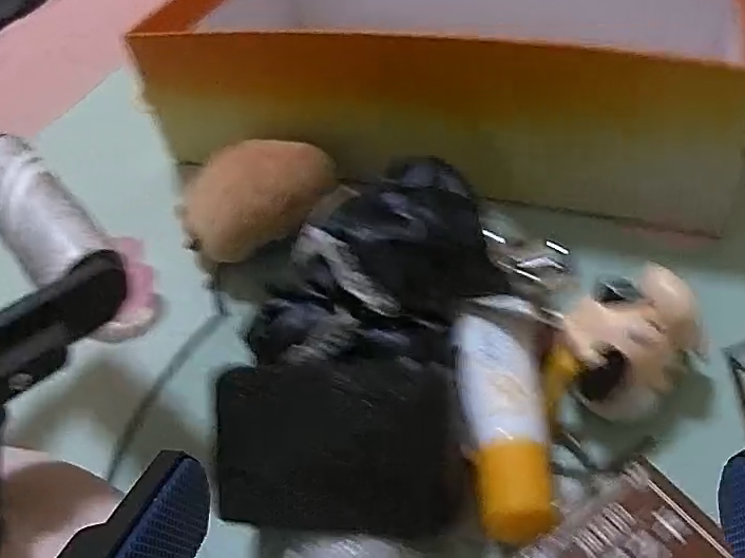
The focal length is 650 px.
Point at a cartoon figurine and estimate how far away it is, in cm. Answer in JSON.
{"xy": [623, 344], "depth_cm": 15.4}
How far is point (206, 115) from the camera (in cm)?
24.9
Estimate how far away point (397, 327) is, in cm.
16.8
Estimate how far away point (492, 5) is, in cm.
29.8
